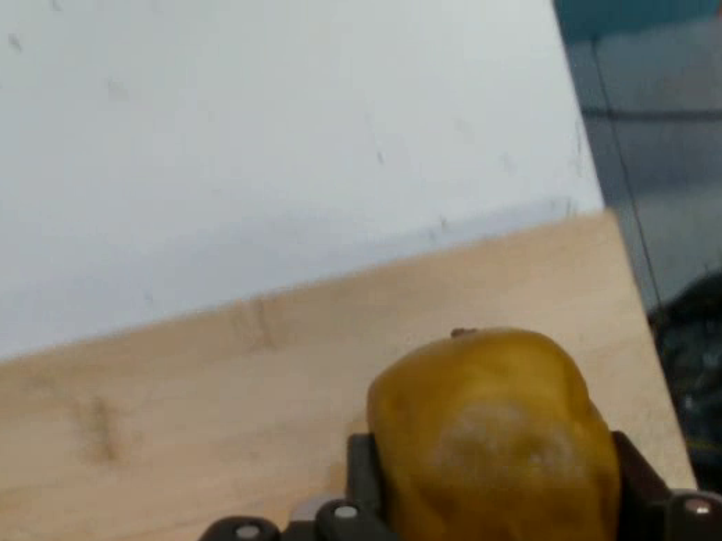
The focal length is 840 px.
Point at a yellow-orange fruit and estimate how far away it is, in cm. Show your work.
Position in the image: (497, 466)
Edge pixels: (385, 478), (617, 462)
Span in the image = √((617 - 385)² + (478 - 462)²) = 233 px
Real span ≈ 4.5 cm
Depth = focal length · real span / span in the image = 840 · 4.5 / 233 = 16.2 cm
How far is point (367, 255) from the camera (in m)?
0.314
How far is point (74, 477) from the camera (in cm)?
29.1
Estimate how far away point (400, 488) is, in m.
0.165
